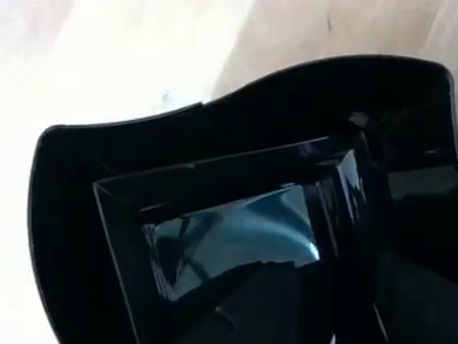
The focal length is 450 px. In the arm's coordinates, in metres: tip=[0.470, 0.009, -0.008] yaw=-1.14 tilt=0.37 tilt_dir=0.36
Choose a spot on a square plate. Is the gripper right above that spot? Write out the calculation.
Square plate: pixel (208, 233)
Where the gripper would land: (331, 263)
Gap right in the image ≈ -0.033 m
Gap up in the image ≈ 0.007 m
Image right, in the arm's axes = (cos(yaw), sin(yaw)) = (cos(-1.14), sin(-1.14)) = (0.418, -0.909)
Image up, in the arm's axes = (-sin(yaw), cos(yaw)) = (0.909, 0.418)
Move = gap right × image right + gap up × image up = -0.033 × (0.418, -0.909) + 0.007 × (0.909, 0.418) = (-0.007, 0.033) m
Goal = tip + move = (0.470, 0.009) + (-0.007, 0.033) = (0.463, 0.042) m
Distance to move = √((-0.007)² + 0.033²) = 0.034 m
Lined up (within 0.02 m)? 0.034 ≥ 0.02, so no
